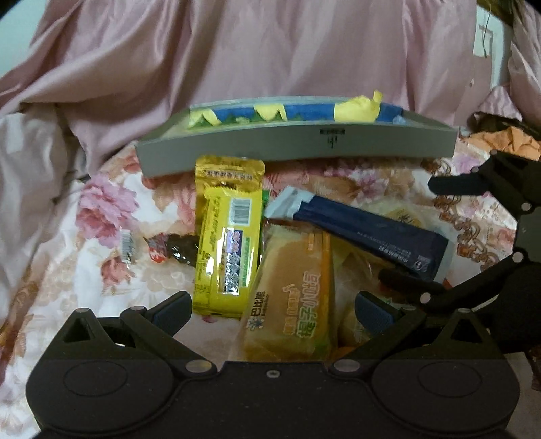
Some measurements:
In camera coordinates, pixel (303, 86) has a depth of 47.9 cm.
The pink quilt seen at (271, 51) sits 43.0 cm from the camera.
Relative to the camera, the grey tray seen at (237, 154) sits at a depth of 21.2 cm.
In camera coordinates, the orange bread pack seen at (291, 297) has a depth of 14.1 cm.
The estimated depth of the yellow bar seen at (230, 243) from the camera is 19.8 cm.
The camera is separated from pixel (412, 297) by 14.2 cm.
